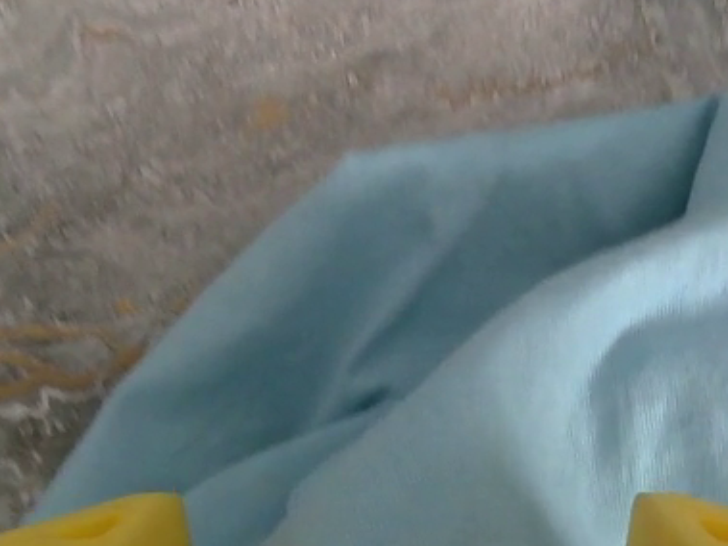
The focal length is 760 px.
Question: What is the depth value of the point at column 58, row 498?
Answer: 141 mm

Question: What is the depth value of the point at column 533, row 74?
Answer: 200 mm

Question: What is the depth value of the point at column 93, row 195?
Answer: 159 mm

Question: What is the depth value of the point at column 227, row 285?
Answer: 147 mm

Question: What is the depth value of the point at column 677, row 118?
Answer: 185 mm

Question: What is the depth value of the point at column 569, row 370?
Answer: 102 mm

